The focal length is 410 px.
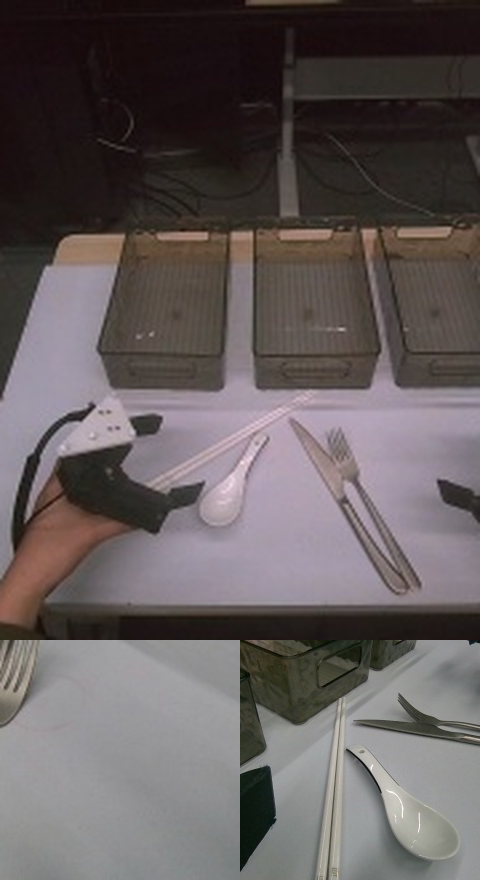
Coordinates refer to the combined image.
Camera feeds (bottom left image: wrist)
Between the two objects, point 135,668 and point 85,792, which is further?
point 135,668

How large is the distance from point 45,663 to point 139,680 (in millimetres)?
53

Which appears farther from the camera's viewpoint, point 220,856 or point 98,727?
point 98,727

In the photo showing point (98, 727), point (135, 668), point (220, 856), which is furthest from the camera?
point (135, 668)

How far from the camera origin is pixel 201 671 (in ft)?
0.69

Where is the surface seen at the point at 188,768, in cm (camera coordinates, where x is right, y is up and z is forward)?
(2.8, -0.3, 17.6)

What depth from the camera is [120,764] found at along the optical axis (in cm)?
17.8

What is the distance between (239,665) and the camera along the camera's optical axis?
0.698ft

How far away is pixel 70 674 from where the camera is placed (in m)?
0.21

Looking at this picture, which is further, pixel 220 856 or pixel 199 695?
pixel 199 695

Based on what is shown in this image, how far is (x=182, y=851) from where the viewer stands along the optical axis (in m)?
0.15

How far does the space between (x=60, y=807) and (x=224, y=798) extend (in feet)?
0.21

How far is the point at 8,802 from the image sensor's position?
6.58 inches

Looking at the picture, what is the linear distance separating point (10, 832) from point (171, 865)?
0.06m

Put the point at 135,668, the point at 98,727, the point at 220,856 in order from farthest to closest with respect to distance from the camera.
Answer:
the point at 135,668 > the point at 98,727 > the point at 220,856

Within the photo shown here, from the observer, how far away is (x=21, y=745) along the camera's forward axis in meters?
0.18

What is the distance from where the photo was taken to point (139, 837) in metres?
0.16

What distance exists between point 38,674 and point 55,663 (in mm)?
12

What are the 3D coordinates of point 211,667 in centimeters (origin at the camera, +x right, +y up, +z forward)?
(4.6, 4.8, 21.3)

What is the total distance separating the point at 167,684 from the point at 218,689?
0.03 meters

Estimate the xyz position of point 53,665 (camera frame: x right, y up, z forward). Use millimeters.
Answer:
(-37, 52, 217)

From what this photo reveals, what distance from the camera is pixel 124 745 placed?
7.24 inches

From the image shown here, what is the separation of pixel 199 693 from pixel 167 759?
0.04 meters
